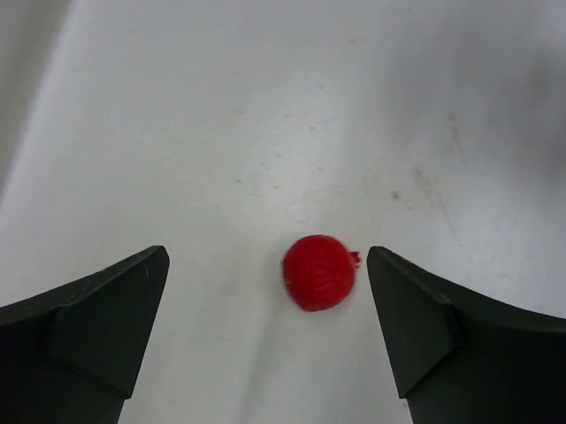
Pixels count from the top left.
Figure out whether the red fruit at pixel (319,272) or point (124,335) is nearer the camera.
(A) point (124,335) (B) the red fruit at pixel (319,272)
(A)
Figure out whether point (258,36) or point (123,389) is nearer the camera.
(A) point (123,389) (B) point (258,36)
(A)
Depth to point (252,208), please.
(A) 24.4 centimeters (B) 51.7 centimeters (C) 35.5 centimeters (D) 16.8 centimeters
(C)
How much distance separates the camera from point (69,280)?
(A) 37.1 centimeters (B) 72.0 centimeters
(A)
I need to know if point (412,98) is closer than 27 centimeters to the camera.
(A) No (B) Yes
(A)
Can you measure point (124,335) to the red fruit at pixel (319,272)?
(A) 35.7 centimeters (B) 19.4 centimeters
(B)
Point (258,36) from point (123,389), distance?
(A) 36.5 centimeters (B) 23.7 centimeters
(A)
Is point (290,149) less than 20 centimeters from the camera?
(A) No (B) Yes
(A)
